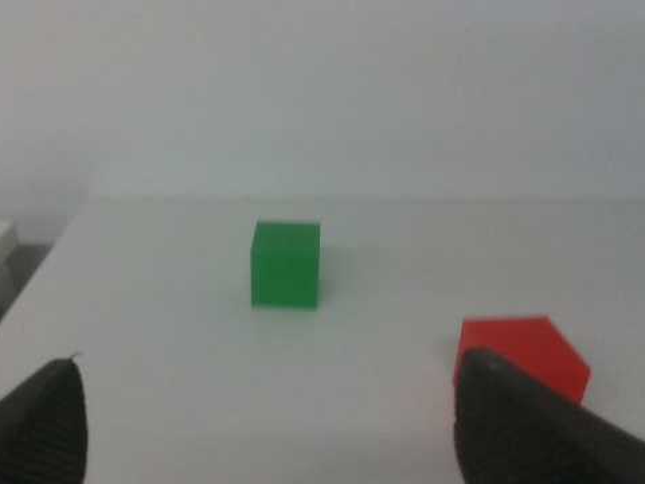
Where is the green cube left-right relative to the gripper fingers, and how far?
Right 22 mm

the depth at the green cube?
455 mm

